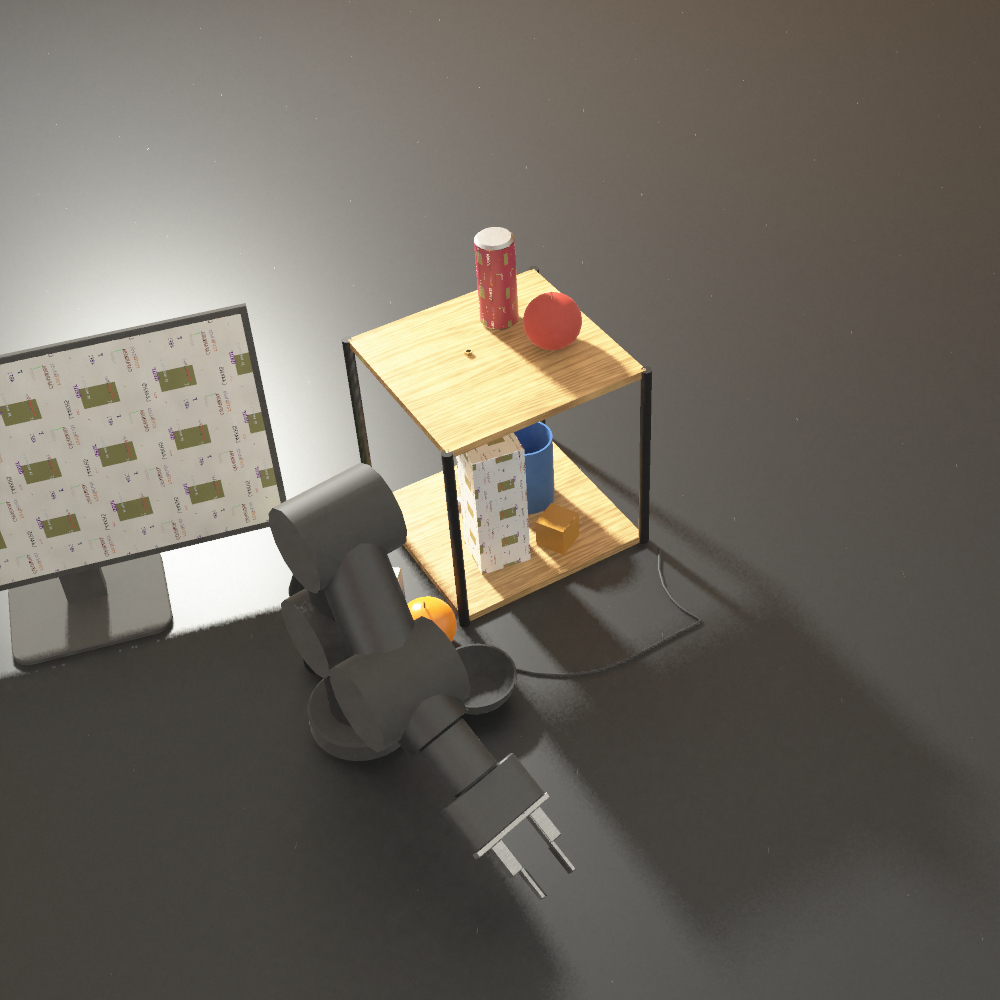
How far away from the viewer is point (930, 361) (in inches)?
93.92

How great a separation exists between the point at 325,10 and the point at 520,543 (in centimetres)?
193.2

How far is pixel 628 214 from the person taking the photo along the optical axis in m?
2.758

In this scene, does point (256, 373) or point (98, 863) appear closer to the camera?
point (98, 863)

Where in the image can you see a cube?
[557, 528]

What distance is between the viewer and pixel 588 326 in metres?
1.984

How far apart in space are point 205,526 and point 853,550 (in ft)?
2.988

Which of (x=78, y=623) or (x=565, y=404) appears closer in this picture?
(x=565, y=404)

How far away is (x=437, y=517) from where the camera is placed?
216.1cm

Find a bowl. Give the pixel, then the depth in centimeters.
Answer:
(487, 677), 194.0 centimeters

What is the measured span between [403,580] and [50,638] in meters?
0.492

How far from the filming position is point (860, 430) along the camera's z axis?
89.37 inches

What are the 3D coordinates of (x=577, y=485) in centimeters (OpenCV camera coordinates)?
(11.6, -2.2, 219.6)

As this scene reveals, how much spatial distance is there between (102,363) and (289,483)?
484 millimetres

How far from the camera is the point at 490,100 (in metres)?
3.115

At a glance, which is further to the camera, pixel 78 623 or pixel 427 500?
pixel 427 500

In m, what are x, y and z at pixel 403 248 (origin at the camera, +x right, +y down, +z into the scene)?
(-0.178, -0.464, 2.715)

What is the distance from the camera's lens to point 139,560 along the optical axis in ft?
6.991

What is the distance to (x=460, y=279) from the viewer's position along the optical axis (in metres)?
2.631
